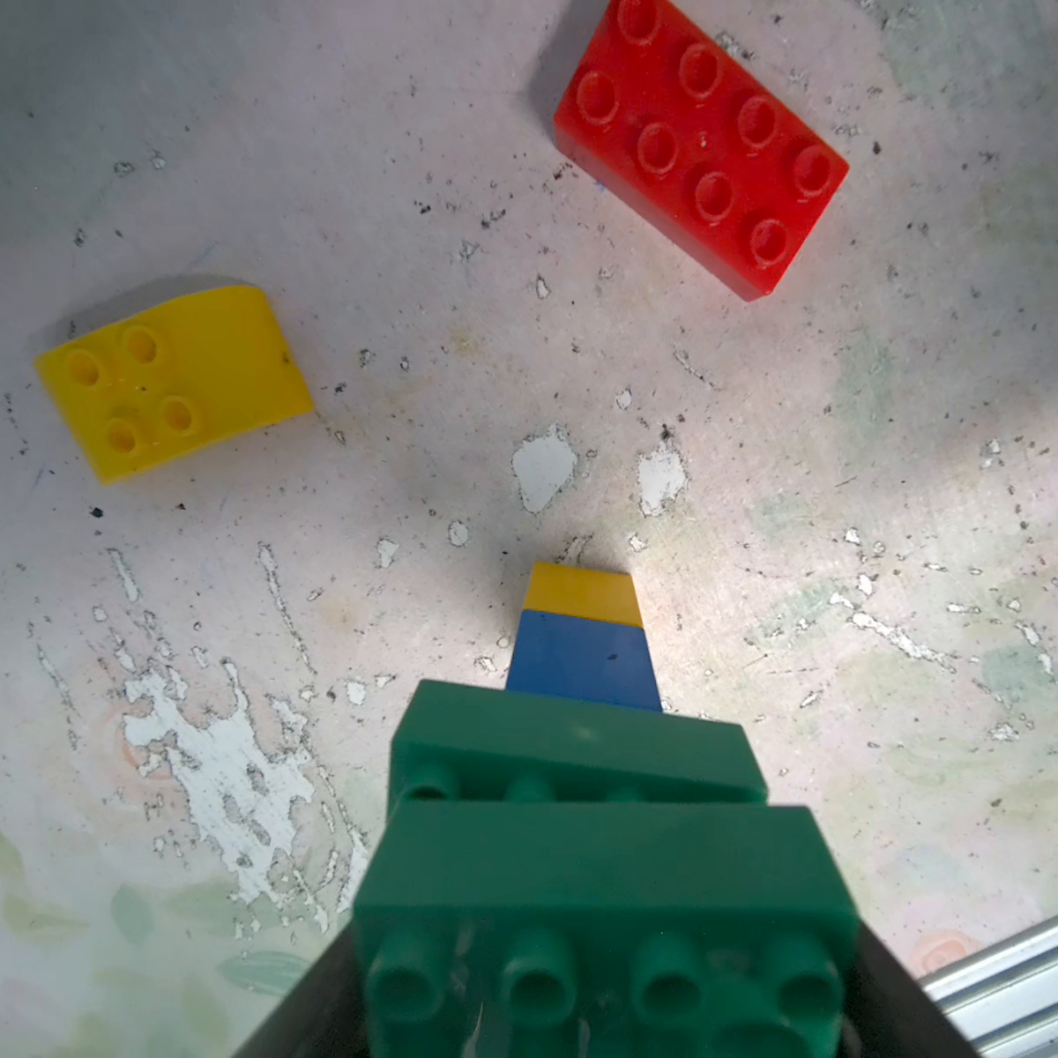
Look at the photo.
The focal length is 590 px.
I need the actual distance from the red oblong brick located at x=697, y=147 to the top green brick located at x=600, y=879, not the on-screen one. Use millimeters.
=> 144 mm
What is the longest dimension of the yellow rounded brick located at x=173, y=381 in millimeters?
=> 58 mm
Need to know the nearer one: the top green brick located at x=600, y=879 or the red oblong brick located at x=697, y=147.
=> the top green brick
